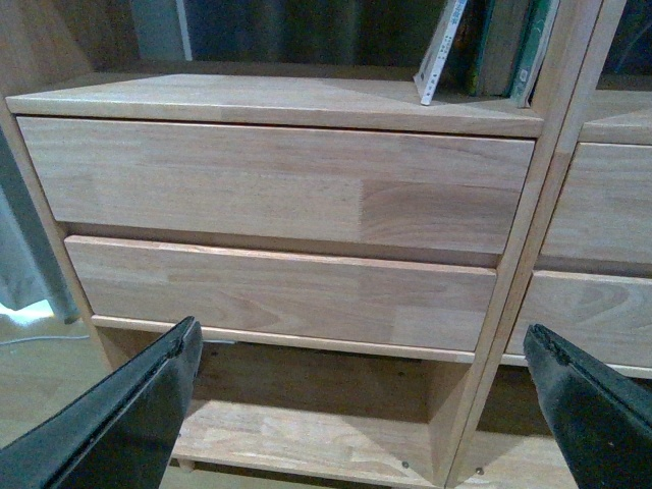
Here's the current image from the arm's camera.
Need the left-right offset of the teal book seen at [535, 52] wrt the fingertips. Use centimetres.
About 19.6cm right.
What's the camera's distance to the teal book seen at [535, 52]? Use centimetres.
Around 39.3cm.
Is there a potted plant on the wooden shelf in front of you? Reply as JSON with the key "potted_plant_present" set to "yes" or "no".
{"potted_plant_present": "no"}
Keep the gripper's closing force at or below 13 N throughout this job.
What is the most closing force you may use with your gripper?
13 N
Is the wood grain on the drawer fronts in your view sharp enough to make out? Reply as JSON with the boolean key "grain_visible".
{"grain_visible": true}
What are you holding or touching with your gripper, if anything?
The gripper is open and is not holding or touching anything.
